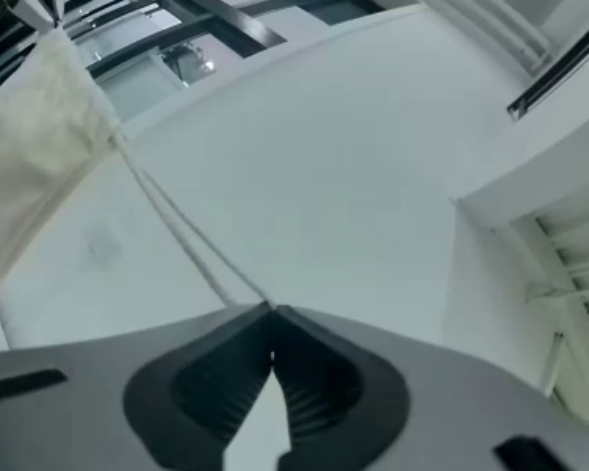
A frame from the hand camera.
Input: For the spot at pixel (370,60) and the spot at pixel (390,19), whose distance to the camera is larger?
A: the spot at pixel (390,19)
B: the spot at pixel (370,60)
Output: A
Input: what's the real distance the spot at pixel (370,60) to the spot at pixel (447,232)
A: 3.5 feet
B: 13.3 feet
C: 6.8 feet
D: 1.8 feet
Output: A
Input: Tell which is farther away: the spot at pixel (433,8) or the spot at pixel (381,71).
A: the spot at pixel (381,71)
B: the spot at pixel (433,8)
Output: B
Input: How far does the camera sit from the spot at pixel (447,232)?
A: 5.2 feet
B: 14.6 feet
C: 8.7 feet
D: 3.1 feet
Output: D
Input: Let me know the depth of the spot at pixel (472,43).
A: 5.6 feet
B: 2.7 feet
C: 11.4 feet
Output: A
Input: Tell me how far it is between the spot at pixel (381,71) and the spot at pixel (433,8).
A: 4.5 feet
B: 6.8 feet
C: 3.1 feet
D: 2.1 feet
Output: B
